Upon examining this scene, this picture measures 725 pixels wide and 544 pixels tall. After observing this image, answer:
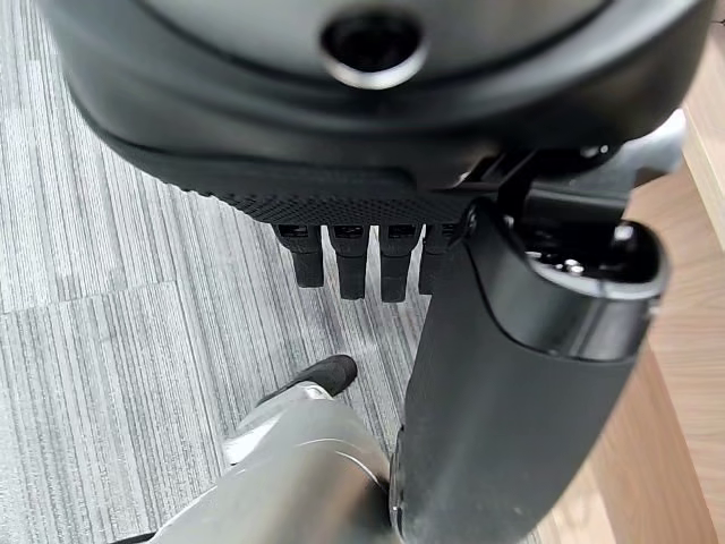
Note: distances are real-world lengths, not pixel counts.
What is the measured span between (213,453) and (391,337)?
1.205 feet

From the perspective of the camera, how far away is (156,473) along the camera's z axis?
1.823ft

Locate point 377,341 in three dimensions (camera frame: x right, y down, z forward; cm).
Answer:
(-0.2, 11.1, 67.6)

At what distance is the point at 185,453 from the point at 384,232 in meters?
0.63

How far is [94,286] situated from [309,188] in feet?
2.33

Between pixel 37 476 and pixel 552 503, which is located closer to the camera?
pixel 552 503

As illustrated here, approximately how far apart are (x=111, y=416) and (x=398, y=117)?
2.332 ft

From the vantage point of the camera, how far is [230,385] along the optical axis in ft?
1.98

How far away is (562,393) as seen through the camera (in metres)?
0.06

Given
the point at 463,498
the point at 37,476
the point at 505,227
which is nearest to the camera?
the point at 505,227

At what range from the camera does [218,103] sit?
0.05 metres

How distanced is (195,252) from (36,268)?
0.821 feet

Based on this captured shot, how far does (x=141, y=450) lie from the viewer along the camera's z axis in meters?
0.56

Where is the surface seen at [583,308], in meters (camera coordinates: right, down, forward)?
(0.031, 0.004, 0.053)

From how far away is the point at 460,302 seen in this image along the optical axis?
0.07 metres

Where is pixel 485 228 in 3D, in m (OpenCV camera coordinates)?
(0.020, -0.010, 0.063)

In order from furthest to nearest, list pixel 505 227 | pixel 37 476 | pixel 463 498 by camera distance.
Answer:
pixel 37 476 → pixel 463 498 → pixel 505 227

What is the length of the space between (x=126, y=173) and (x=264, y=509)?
762 millimetres

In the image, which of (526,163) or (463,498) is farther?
(463,498)

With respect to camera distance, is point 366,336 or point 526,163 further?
point 366,336

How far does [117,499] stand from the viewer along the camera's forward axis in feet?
1.76

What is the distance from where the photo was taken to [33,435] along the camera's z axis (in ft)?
1.74

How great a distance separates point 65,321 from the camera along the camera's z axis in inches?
22.55
